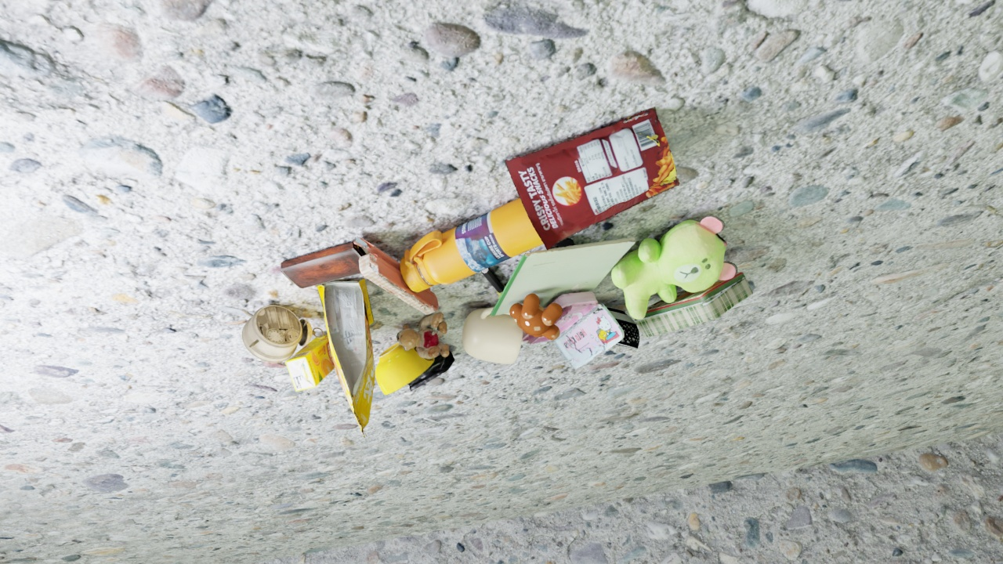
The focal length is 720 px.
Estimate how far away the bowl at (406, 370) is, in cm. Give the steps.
Endpoints: (385, 395), (431, 360)
True size ≈ 11.1 cm
Size in pixels = √((431 - 385)² + (395 - 360)²) = 58 px
Distance = focal length × true size / size in pixels = 720 × 11.1 / 58 = 137.8 cm
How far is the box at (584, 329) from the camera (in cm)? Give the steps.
Endpoints: (560, 295), (601, 354)
True size ≈ 13.1 cm
Size in pixels = √((601 - 560)² + (354 - 295)²) = 72 px
Distance = focal length × true size / size in pixels = 720 × 13.1 / 72 = 131.0 cm
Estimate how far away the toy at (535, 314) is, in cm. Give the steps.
Endpoints: (509, 312), (562, 312)
True size ≈ 9.1 cm
Size in pixels = 562 - 509 = 53 px
Distance = focal length × true size / size in pixels = 720 × 9.1 / 53 = 123.6 cm
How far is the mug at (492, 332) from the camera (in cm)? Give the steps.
Endpoints: (462, 336), (523, 336)
True size ≈ 11.1 cm
Size in pixels = 523 - 462 = 61 px
Distance = focal length × true size / size in pixels = 720 × 11.1 / 61 = 131.0 cm
